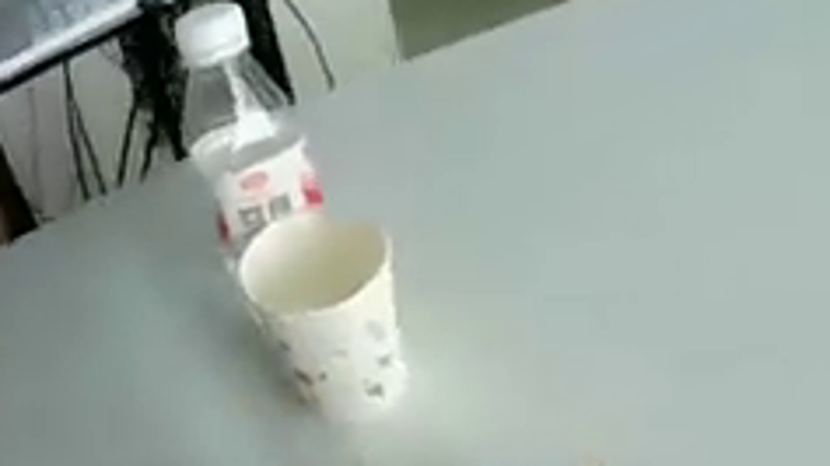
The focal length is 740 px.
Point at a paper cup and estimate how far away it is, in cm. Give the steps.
Pixel: (309, 275)
Edge pixels: (308, 216), (336, 417)
Apparent size = sqrt((336 - 308)**2 + (417 - 216)**2) = 203 px
True size ~ 9.1 cm
Distance from the camera = focal length * true size / apparent size = 740 * 9.1 / 203 = 33.2 cm
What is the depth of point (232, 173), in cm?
30.8
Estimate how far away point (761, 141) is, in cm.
48.3
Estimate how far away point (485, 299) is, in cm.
38.6
